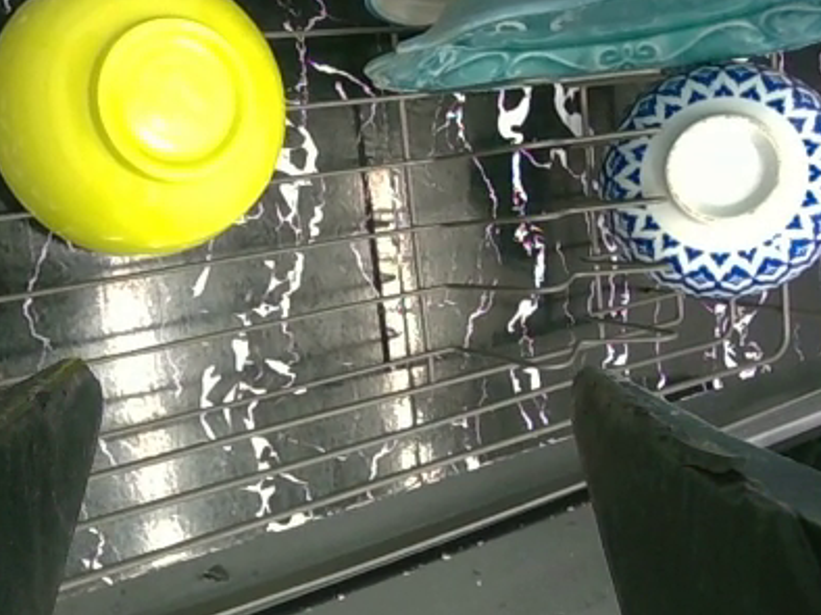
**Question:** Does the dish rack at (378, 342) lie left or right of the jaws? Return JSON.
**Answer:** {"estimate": "right"}

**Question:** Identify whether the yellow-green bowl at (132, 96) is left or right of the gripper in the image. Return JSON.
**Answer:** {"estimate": "left"}

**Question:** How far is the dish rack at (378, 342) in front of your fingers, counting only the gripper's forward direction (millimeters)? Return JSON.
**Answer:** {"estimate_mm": 151}

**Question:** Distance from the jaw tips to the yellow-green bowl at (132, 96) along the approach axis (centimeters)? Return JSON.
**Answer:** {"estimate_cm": 12.7}

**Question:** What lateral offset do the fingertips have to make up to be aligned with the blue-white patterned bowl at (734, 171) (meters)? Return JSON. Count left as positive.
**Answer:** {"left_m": -0.167}

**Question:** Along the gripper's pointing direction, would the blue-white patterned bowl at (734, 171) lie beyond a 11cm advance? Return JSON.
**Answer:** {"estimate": true}

